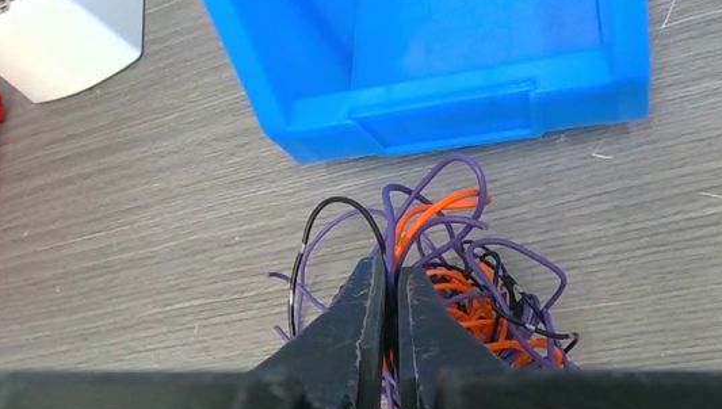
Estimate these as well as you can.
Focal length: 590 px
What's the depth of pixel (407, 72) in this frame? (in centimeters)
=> 29.8 cm
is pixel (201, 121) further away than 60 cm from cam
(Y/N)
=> N
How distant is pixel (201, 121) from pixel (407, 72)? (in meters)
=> 0.128 m
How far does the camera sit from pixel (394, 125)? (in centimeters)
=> 24.1 cm
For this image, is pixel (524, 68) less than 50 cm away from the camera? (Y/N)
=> Y
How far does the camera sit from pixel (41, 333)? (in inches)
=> 13.3 in
